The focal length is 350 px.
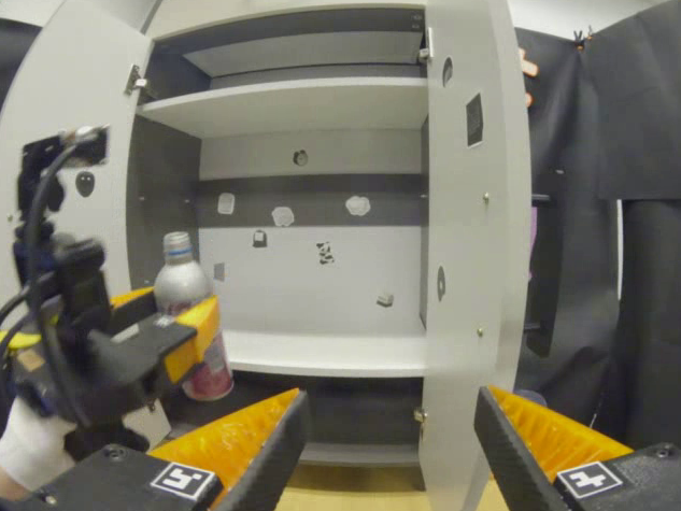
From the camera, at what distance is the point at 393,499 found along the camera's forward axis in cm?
46.1

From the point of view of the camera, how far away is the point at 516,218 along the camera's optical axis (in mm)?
169

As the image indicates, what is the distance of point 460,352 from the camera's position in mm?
265

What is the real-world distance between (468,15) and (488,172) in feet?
0.526

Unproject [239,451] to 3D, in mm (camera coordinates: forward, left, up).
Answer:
(92, 36, -72)

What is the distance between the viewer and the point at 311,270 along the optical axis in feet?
2.354

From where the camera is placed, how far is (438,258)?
1.221 feet

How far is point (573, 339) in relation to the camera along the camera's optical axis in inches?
35.13

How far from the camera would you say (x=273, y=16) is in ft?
1.416

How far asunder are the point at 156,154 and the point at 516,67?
591mm

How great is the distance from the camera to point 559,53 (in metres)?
0.793

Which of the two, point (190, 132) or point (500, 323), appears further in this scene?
point (190, 132)

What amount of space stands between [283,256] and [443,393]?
0.480 meters

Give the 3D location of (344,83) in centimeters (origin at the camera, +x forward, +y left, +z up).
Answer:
(43.9, 0.2, 28.0)

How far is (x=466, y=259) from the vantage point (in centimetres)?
25.7

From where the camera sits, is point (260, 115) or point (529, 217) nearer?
point (529, 217)

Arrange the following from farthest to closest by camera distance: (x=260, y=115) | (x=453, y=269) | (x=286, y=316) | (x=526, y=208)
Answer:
(x=286, y=316) → (x=260, y=115) → (x=453, y=269) → (x=526, y=208)

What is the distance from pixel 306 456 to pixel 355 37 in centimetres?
89.4

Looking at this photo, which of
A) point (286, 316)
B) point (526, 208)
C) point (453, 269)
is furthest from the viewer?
point (286, 316)

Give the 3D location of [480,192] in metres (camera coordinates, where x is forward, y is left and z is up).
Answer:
(0.219, -0.095, 0.050)

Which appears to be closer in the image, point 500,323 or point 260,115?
point 500,323

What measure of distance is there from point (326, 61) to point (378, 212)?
410 mm

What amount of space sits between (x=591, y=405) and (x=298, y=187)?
1.259 metres
